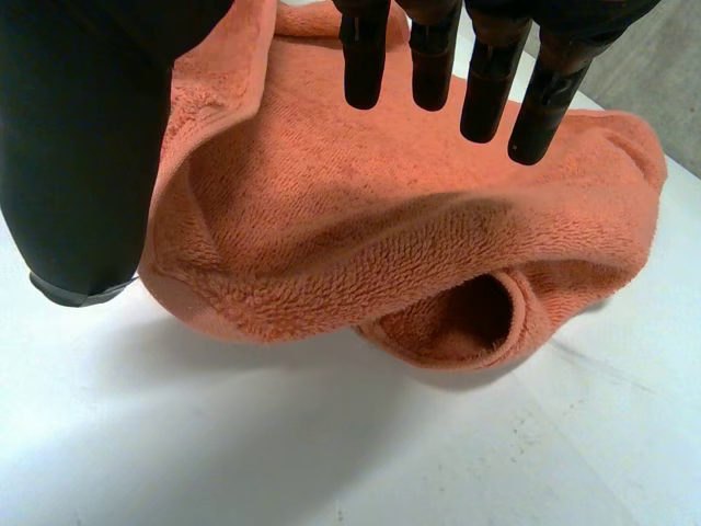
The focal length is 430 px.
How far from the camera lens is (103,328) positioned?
0.14 metres

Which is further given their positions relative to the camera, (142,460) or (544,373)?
(544,373)

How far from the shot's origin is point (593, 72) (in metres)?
0.62

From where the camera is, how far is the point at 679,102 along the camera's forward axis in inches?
21.70

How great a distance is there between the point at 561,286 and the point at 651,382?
77 mm

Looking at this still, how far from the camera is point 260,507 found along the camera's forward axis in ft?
0.41

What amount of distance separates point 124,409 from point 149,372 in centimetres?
1.3

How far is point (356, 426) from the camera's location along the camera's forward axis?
14.7 centimetres

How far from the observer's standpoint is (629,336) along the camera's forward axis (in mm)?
239

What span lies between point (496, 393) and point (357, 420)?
65mm

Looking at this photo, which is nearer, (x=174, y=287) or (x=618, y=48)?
(x=174, y=287)

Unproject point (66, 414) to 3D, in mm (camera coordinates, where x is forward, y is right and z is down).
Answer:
(126, -82, 46)

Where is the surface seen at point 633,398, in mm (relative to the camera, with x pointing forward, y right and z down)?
(206, 139, 67)

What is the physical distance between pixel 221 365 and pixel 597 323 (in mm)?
202

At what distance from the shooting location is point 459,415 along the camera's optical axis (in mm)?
164

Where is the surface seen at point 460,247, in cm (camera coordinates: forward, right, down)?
(16.2, 4.3, -0.5)

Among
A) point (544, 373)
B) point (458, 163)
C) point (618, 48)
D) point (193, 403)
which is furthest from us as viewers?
point (618, 48)

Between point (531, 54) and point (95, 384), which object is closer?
point (95, 384)

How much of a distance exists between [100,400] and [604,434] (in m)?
0.20

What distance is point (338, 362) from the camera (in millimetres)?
162

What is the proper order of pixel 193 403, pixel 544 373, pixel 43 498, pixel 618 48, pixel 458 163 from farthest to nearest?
1. pixel 618 48
2. pixel 458 163
3. pixel 544 373
4. pixel 193 403
5. pixel 43 498

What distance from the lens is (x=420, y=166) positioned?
27.7cm

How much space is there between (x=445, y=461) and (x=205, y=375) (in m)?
0.09
